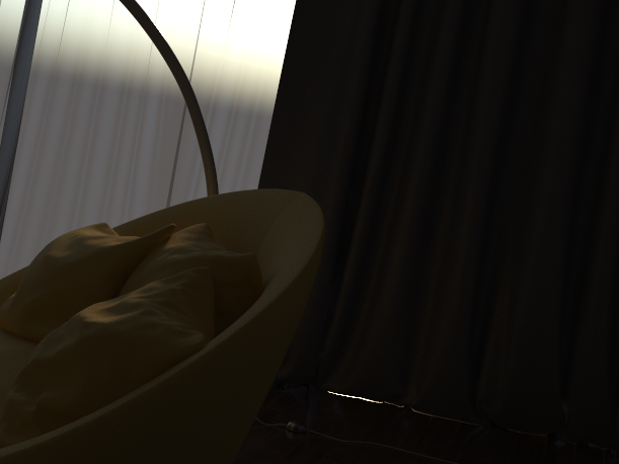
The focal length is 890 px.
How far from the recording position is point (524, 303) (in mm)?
3909

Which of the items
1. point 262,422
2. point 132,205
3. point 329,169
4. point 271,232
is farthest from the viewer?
point 132,205

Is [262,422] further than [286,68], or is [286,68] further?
[286,68]

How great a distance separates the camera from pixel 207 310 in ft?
7.54

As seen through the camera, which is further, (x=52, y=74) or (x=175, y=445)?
(x=52, y=74)

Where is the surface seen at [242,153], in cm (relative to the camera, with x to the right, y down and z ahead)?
(-34, -40, 454)

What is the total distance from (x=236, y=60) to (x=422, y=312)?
1.56 m

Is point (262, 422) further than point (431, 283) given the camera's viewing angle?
No

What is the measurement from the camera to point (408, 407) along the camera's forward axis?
4231mm

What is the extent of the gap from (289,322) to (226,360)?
0.73ft

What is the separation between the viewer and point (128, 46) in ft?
15.2

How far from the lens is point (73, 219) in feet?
15.6

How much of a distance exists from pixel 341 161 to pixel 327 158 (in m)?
0.08

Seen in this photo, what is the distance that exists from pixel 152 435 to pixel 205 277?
56 centimetres

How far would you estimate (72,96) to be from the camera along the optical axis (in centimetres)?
470

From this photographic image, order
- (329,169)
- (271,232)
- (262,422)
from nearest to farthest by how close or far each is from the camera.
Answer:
(271,232), (262,422), (329,169)

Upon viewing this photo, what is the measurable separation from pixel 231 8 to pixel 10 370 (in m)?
2.63

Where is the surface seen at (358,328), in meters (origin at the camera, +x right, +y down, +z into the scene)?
(0.23, 0.45, 4.20)

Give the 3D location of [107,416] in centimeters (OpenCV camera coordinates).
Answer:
(-40, 36, 183)

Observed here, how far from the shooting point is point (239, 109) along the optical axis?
176 inches

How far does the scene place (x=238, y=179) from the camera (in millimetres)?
4540

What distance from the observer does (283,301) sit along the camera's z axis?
2.05 metres

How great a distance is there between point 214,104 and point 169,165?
0.40 meters
